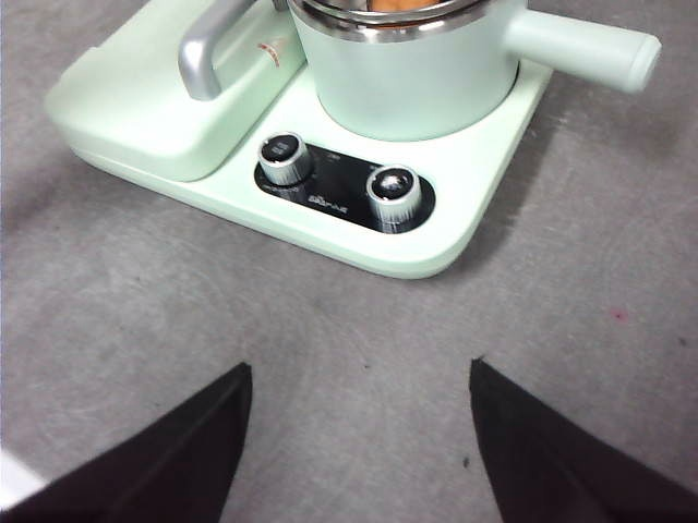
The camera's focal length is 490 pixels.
What would a ruler say the pot handle is, lengthwise in centimetres? Roughly is fine.

8 centimetres

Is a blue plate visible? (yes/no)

No

Point to the table.

column 611, row 361

